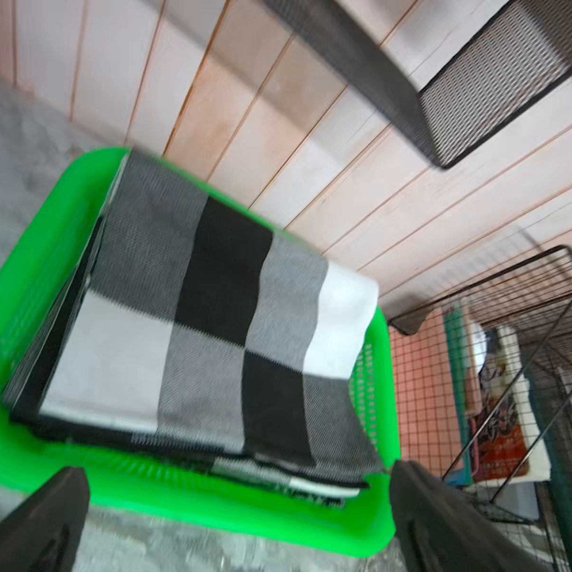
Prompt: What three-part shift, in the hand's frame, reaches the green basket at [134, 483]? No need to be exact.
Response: 65 mm to the left, 101 mm down and 65 mm forward

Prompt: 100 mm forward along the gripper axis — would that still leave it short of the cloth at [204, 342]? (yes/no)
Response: yes

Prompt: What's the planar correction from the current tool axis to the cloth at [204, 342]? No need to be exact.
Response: 33 mm to the left and 87 mm down

